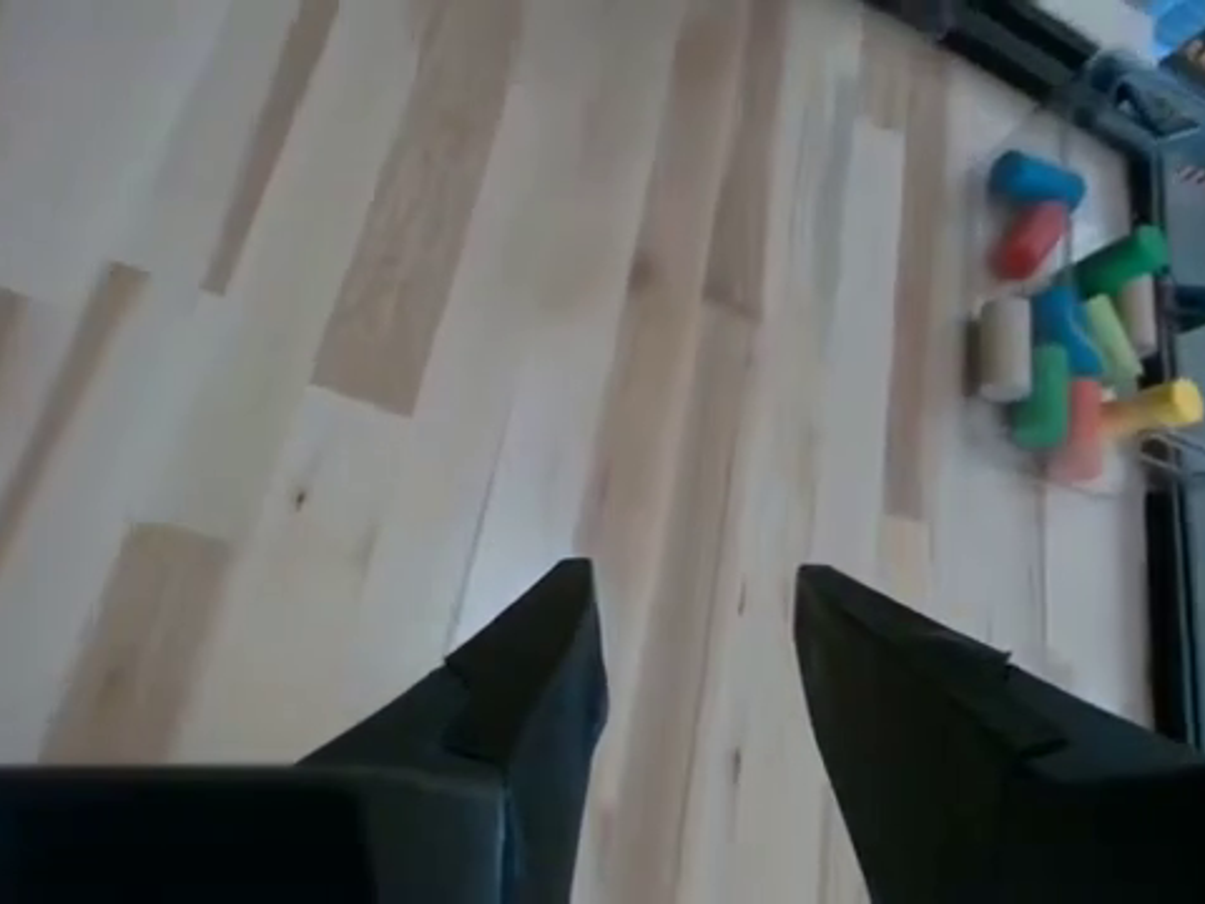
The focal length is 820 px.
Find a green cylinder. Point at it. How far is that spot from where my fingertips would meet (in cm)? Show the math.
Where the fingertips would meet: at (708, 596), depth ≈ 10.9 cm
Green cylinder: at (1043, 410), depth ≈ 50.9 cm
Forward = object depth - fingertip depth = 50.9 - 10.9 = 40.0 cm
Right of the fingertips ≈ 24.8 cm
Down from the fingertips ≈ -4.8 cm
Distance = √(forward² + right² + down²) = √(40.0² + 24.8² + (-4.8)²) = 47.3 cm
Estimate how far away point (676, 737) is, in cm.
37.9
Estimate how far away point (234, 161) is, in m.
0.36
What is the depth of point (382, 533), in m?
0.35
